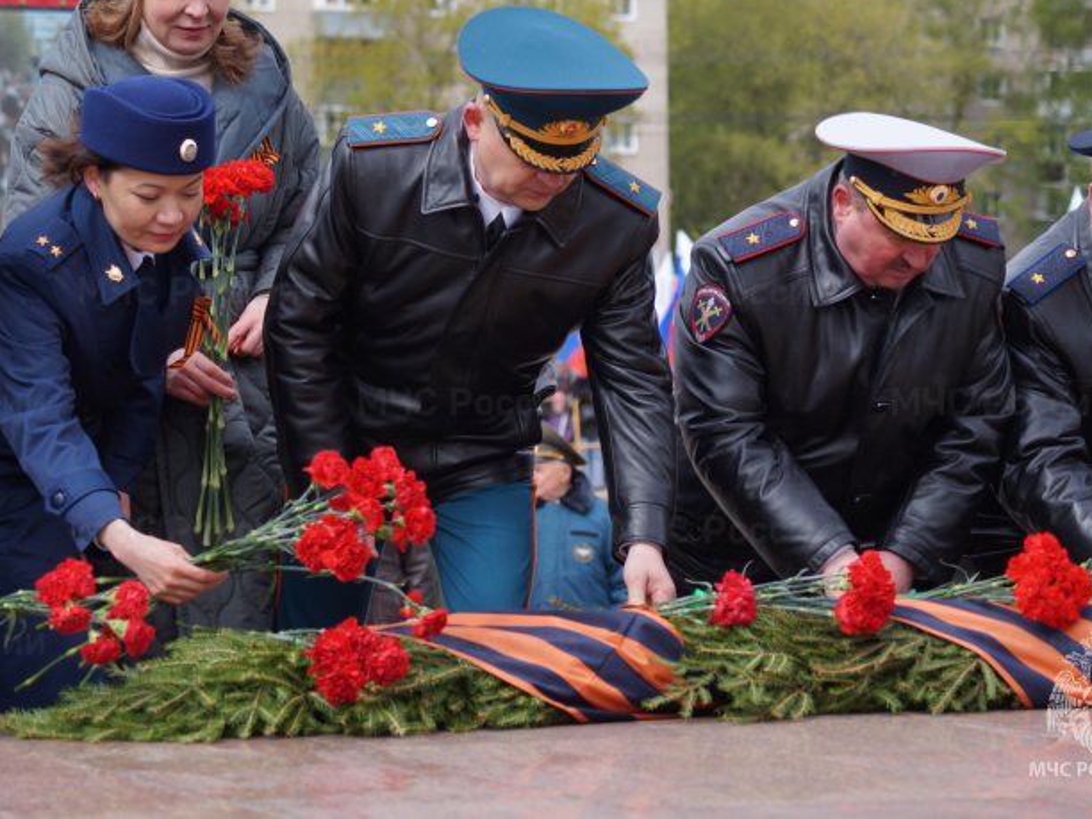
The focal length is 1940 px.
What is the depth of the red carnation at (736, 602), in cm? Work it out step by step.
Edges: (733, 570), (733, 626)
Physical size ≈ 12.6 cm
Apparent size = 626 - 570 = 56 px
Depth = focal length · physical size / apparent size = 1940 · 12.6 / 56 = 436.5 cm
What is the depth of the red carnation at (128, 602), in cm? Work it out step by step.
Edges: (109, 608), (149, 608)
Physical size ≈ 8.1 cm
Apparent size = 149 - 109 = 40 px
Depth = focal length · physical size / apparent size = 1940 · 8.1 / 40 = 392.9 cm
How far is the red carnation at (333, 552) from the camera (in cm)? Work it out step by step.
Edges: (293, 549), (373, 550)
Physical size ≈ 16.2 cm
Apparent size = √((373 - 293)² + (550 - 549)²) = 80 px
Depth = focal length · physical size / apparent size = 1940 · 16.2 / 80 = 392.9 cm
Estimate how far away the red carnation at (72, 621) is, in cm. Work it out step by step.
Edges: (47, 618), (90, 618)
Physical size ≈ 8.5 cm
Apparent size = 90 - 47 = 43 px
Depth = focal length · physical size / apparent size = 1940 · 8.5 / 43 = 383.5 cm
